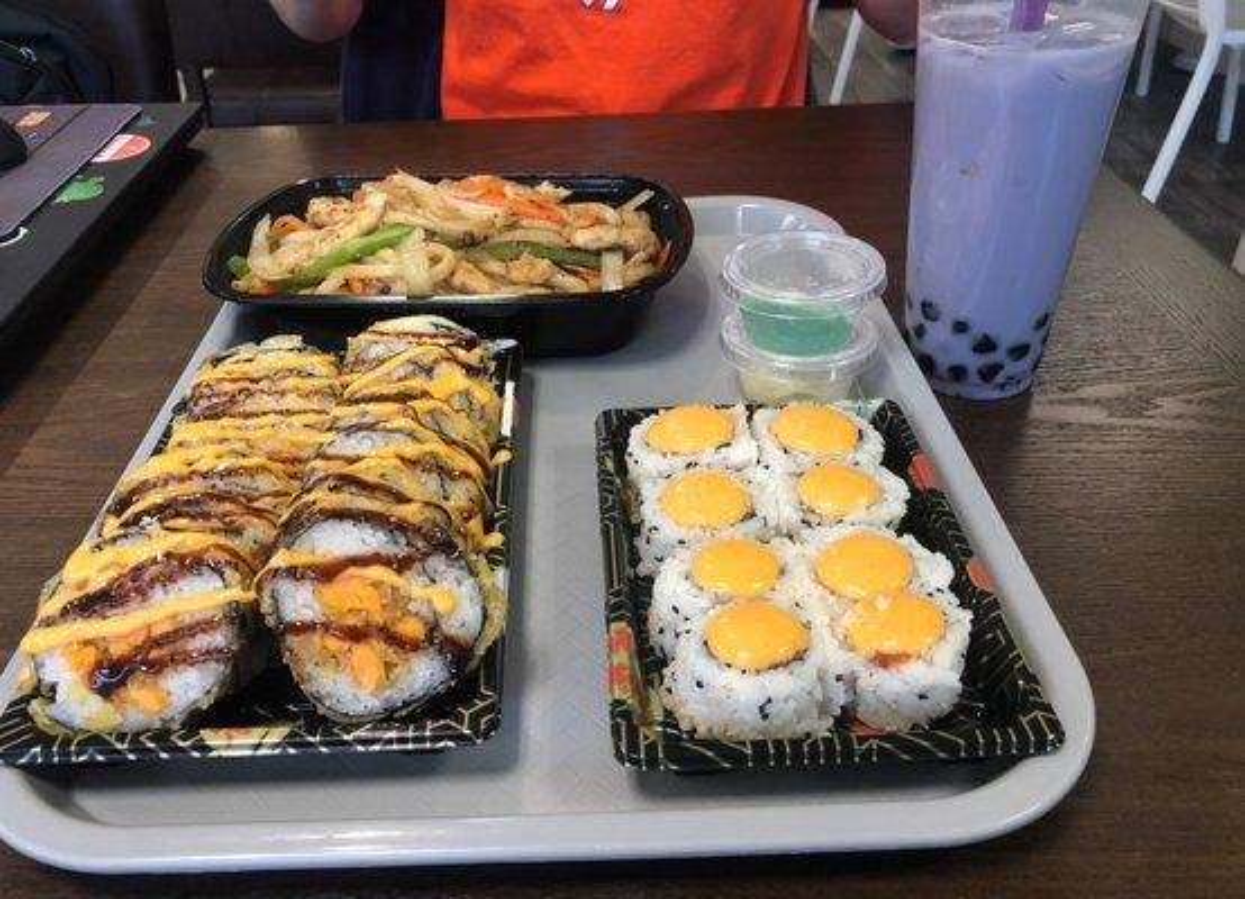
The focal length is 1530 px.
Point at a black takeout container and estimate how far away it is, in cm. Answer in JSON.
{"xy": [477, 313], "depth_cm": 60.5}
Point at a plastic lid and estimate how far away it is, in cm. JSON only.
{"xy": [801, 362], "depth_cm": 58.1}
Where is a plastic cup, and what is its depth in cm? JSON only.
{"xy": [798, 367], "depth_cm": 58.1}
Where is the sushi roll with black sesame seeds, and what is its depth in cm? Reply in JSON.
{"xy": [753, 675], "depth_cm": 45.6}
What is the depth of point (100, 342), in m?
0.65
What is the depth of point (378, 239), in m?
0.65
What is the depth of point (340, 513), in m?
0.47
